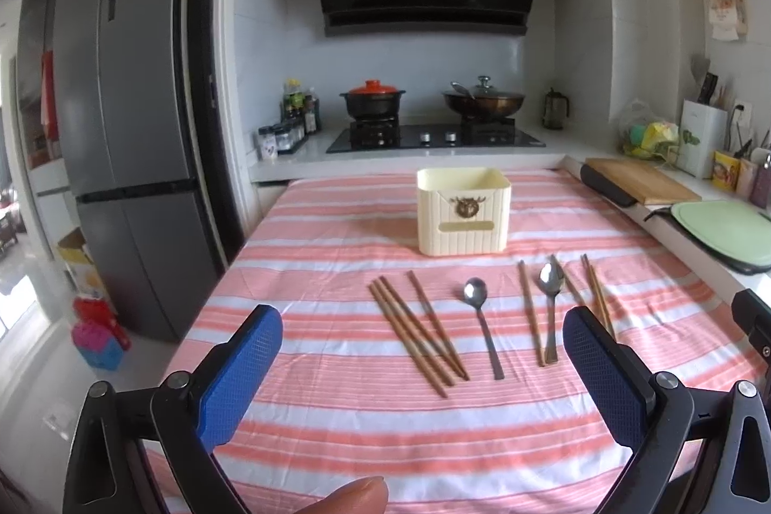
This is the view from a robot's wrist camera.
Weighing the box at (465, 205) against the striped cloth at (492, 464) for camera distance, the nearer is the striped cloth.
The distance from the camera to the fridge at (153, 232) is 957 mm.
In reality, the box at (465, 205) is 157 mm wide.
